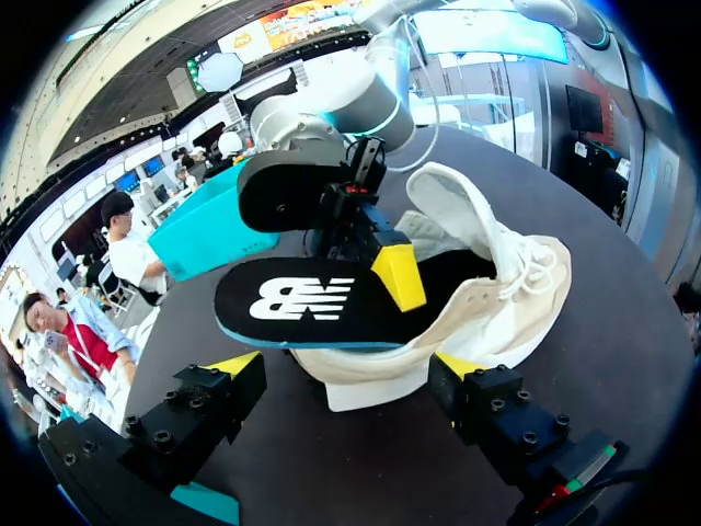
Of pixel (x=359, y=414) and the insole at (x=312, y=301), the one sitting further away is pixel (x=359, y=414).
